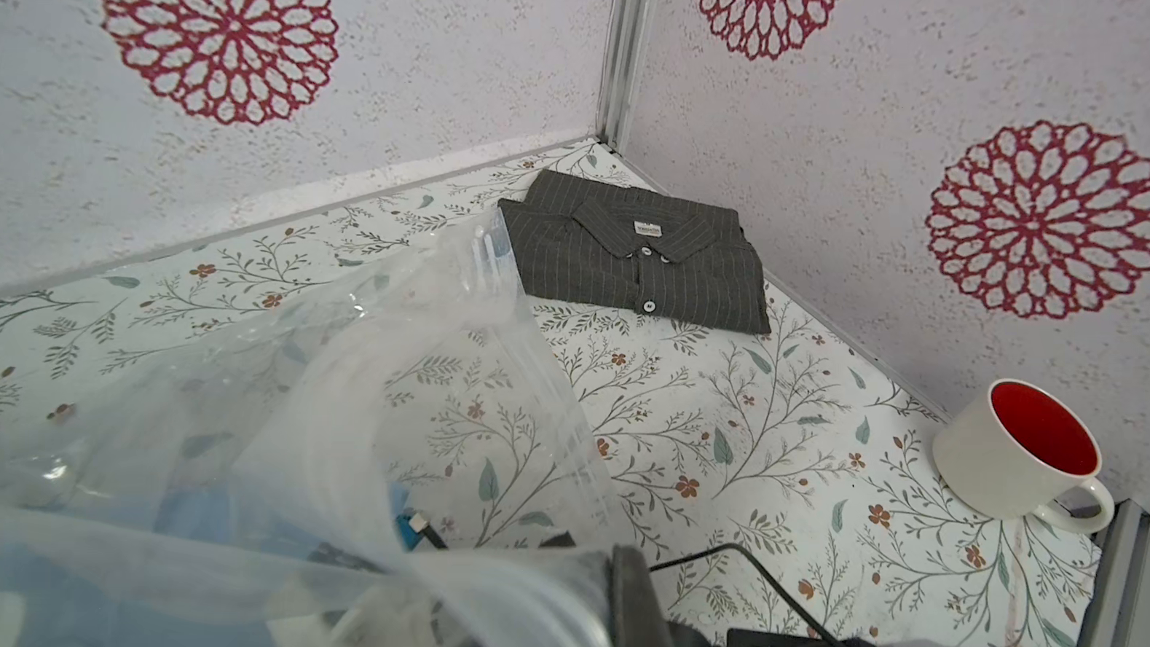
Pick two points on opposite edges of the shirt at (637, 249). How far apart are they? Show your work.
Physical size ≈ 28.4 cm
Edges: (507, 226), (762, 272)
Size in the image = √((762 - 507)² + (272 - 226)²) = 259 px
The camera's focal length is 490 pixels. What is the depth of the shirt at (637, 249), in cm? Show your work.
Distance = focal length · physical size / size in the image = 490 · 28.4 / 259 = 53.7 cm
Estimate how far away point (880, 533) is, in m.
0.399
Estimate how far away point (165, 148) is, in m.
0.438
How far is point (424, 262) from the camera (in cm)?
49.4
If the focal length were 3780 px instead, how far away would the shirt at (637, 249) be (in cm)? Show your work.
Distance = focal length · physical size / size in the image = 3780 · 28.4 / 259 = 414.5 cm
